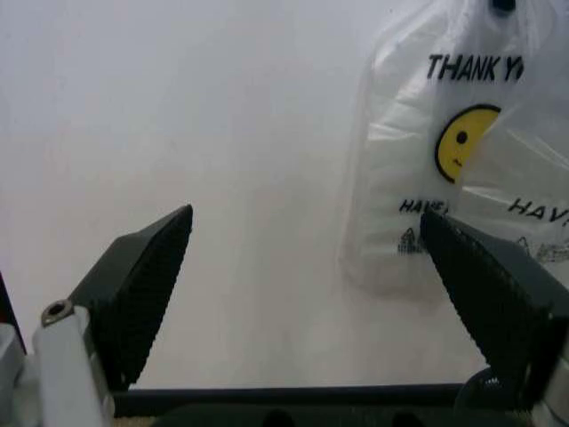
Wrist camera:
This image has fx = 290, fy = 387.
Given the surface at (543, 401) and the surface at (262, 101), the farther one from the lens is the surface at (262, 101).
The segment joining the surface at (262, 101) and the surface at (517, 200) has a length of 16 inches.
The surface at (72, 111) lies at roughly 17 inches from the camera.
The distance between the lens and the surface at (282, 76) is 16 inches.
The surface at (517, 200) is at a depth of 18 inches.
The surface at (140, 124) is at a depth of 17 inches.
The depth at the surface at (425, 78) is 16 inches.
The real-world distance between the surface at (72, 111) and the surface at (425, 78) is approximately 20 inches.
